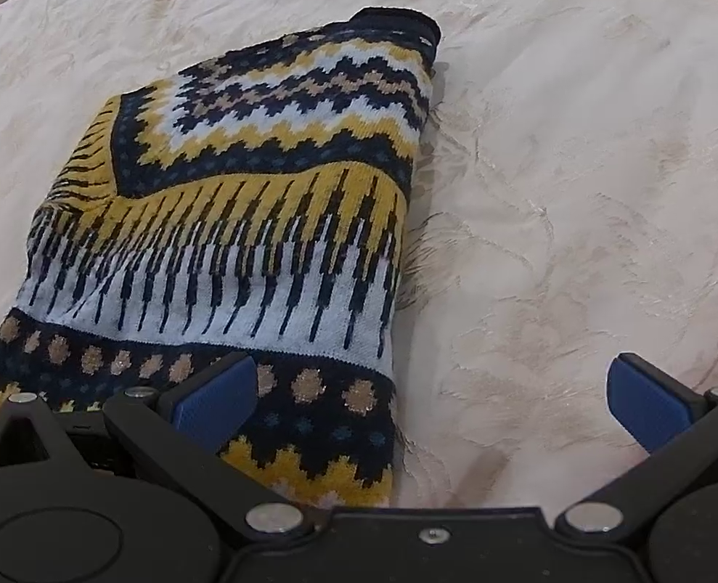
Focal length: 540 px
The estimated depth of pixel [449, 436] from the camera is 18.7 centimeters.
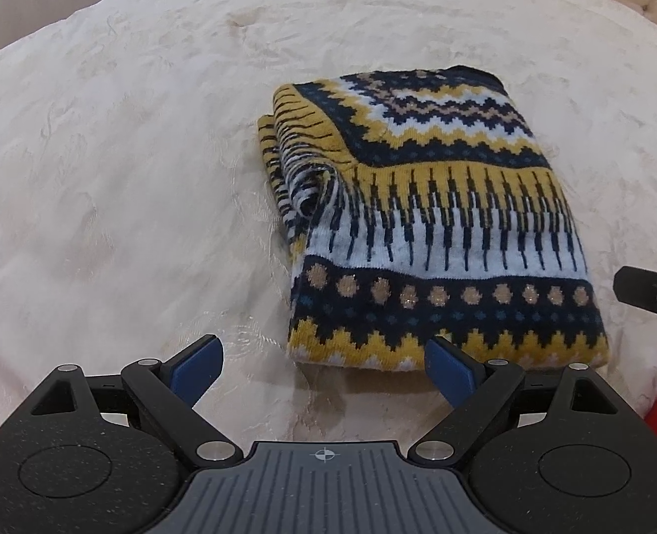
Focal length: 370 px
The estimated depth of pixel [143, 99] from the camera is 30.4 centimeters.
